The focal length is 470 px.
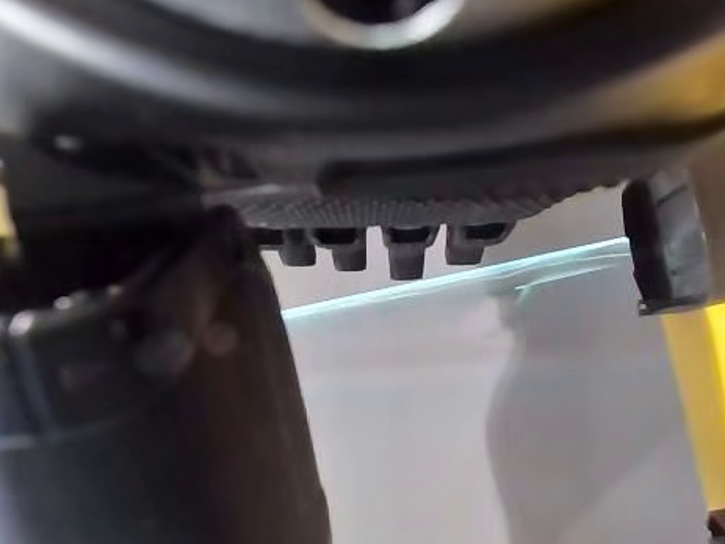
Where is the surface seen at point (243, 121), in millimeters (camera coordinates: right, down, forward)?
(-11, -14, 46)

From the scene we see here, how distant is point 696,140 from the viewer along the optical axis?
52 millimetres

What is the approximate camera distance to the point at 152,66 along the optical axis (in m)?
0.043

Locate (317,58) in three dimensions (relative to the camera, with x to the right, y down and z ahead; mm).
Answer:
(-4, -19, 44)

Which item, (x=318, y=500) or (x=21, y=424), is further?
(x=318, y=500)

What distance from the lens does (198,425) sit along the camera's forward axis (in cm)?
6.2

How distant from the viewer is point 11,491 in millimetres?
55

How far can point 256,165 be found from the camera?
0.050 m

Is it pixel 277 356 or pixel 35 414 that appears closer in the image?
pixel 35 414

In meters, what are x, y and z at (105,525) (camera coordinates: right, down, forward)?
(-0.034, 0.033, 0.058)

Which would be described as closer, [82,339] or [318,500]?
[82,339]

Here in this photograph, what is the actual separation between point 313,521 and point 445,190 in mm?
62

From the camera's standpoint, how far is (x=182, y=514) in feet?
0.201

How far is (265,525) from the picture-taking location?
0.070 metres

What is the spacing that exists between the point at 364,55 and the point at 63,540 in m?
0.068

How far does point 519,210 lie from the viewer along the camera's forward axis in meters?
0.065

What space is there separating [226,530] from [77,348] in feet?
0.111

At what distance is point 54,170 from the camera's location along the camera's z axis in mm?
51

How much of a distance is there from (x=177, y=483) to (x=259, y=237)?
5.7cm
